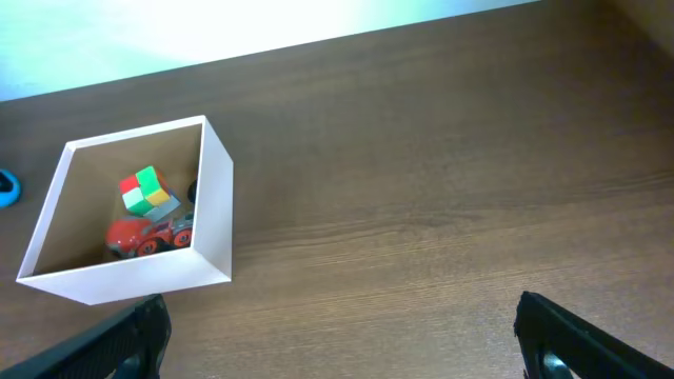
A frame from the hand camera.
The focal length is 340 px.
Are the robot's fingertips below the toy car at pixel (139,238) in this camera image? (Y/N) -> Y.
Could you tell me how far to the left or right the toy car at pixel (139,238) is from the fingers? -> Roughly 9.4 inches to the left for the toy car at pixel (139,238).
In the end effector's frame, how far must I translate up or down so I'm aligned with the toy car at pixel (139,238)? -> The TCP, moving up or down in the end effector's frame to center on the toy car at pixel (139,238), needs to go 6.1 inches down.
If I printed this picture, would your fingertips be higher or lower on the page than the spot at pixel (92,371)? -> The fingertips are higher in the picture.
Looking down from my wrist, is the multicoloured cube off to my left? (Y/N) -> Y
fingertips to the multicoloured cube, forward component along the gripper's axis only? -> About 12.9 inches along the axis.
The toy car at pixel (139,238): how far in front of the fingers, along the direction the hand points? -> About 10.9 inches.
